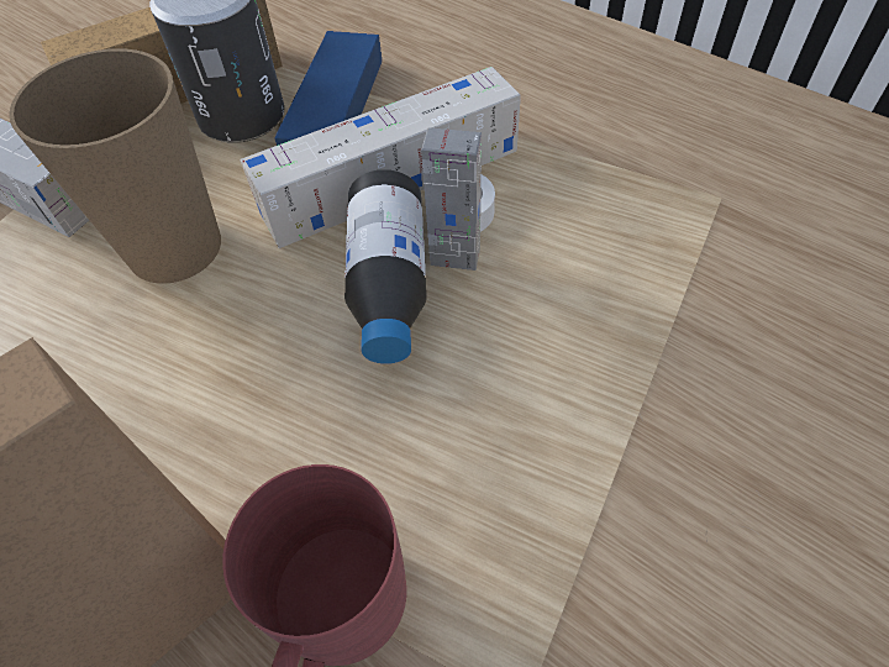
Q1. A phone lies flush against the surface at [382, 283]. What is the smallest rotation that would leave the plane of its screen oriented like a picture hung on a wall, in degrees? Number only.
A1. 63

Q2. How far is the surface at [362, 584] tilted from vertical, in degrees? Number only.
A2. 90

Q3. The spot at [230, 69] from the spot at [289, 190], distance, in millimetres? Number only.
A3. 124

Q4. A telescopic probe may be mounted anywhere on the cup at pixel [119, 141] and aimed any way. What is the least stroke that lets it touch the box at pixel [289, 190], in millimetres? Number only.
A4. 27

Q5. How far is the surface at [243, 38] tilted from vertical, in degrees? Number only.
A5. 0

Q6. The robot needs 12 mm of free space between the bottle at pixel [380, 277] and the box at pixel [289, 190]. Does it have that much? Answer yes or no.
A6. No.

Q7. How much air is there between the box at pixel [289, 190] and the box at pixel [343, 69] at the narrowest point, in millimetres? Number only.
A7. 13

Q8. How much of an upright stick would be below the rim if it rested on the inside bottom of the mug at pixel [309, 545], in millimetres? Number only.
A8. 80

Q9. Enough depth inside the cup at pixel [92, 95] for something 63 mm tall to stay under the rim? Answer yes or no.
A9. Yes.

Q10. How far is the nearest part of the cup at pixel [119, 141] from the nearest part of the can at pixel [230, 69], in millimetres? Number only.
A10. 69

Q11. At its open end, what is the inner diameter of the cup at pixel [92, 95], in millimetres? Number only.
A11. 86

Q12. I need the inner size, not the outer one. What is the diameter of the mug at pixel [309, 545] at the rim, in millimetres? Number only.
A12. 71

